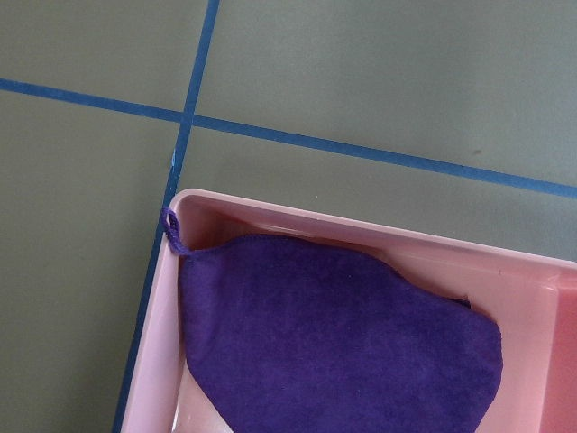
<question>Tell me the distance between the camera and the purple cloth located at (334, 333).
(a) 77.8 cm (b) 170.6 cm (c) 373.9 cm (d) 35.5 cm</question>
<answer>d</answer>
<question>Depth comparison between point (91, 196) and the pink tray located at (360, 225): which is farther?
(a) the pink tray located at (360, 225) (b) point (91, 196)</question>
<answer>b</answer>
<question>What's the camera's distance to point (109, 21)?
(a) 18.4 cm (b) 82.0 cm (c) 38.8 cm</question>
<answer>c</answer>
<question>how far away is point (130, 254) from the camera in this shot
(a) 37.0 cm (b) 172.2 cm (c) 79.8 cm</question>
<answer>a</answer>
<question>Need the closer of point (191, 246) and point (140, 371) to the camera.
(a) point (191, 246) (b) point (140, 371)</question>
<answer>b</answer>
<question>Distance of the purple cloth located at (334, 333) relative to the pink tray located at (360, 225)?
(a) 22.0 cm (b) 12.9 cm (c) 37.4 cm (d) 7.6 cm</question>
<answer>b</answer>
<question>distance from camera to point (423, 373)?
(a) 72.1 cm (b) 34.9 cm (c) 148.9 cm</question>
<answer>b</answer>
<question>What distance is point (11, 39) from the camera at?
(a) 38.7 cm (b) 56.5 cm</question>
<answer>a</answer>
